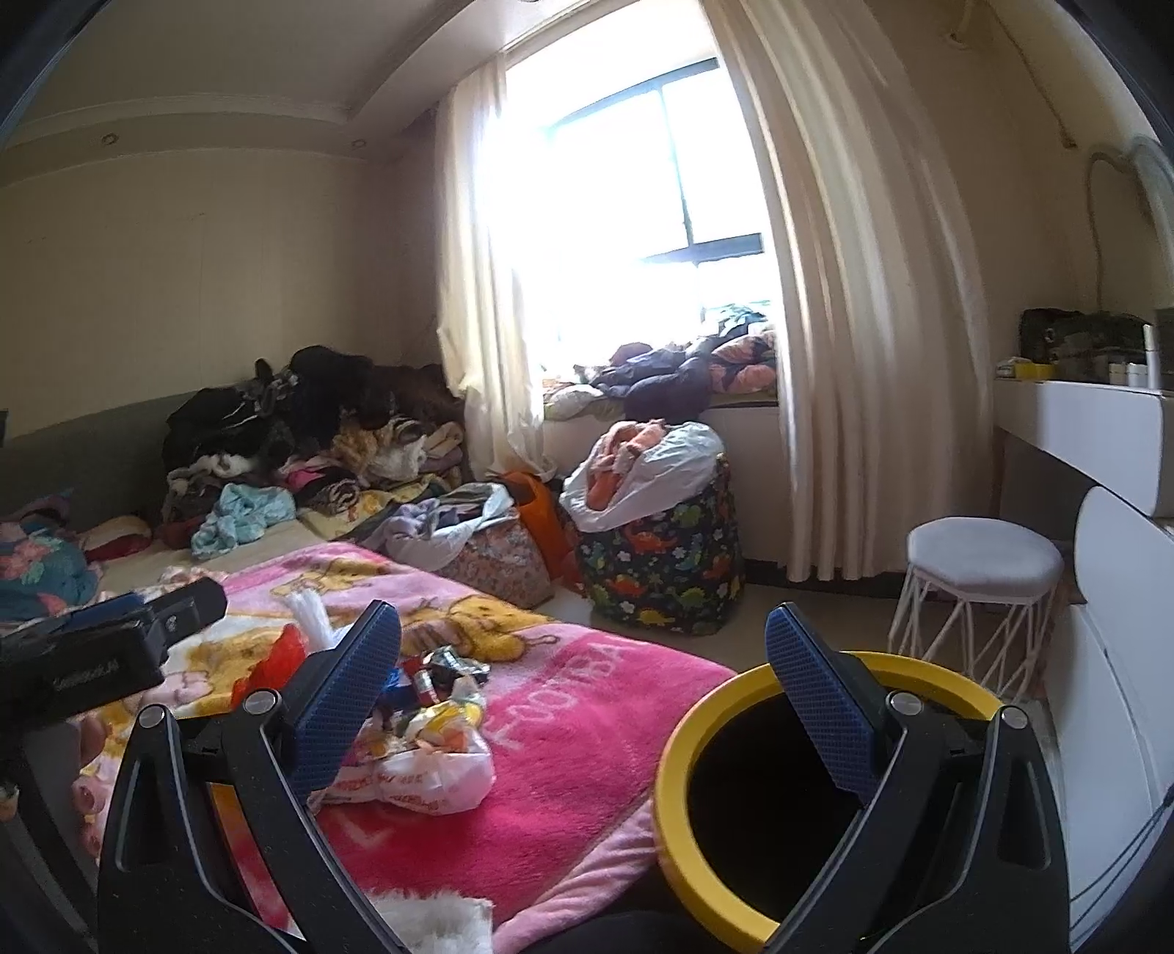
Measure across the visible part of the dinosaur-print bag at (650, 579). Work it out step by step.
Real span ≈ 51.3 cm
Edge pixels: (597, 610), (737, 532)
Span in the image = sqrt((737 - 597)^2 + (610 - 532)^2) = 160 px
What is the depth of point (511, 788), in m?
0.263
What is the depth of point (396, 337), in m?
2.565
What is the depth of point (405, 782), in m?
0.222
